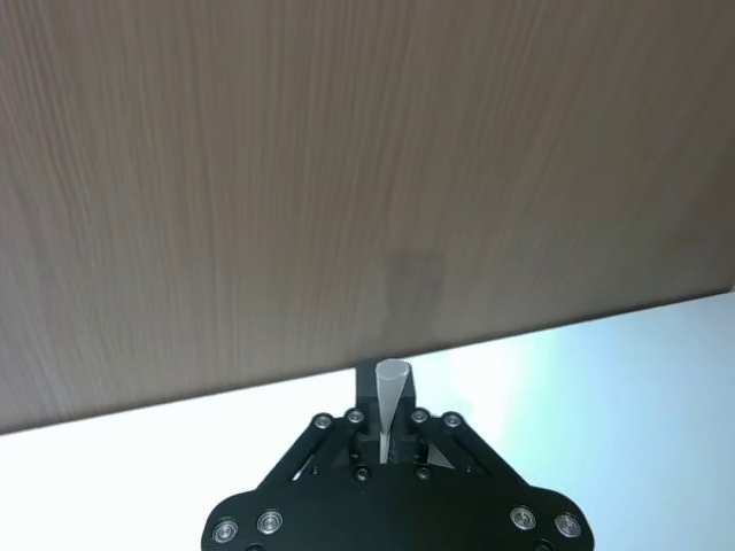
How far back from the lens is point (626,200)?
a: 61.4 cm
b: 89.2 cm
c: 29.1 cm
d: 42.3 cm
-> d
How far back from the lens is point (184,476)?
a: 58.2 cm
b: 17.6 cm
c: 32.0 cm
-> c
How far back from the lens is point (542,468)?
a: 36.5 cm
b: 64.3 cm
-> a
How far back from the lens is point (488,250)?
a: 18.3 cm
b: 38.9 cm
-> b
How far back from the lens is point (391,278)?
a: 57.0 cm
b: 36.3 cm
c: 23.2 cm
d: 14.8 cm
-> b
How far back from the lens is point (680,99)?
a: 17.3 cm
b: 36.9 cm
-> b
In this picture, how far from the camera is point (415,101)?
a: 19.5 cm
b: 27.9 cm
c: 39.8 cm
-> b
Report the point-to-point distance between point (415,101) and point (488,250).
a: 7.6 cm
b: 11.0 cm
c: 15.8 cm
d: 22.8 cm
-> c
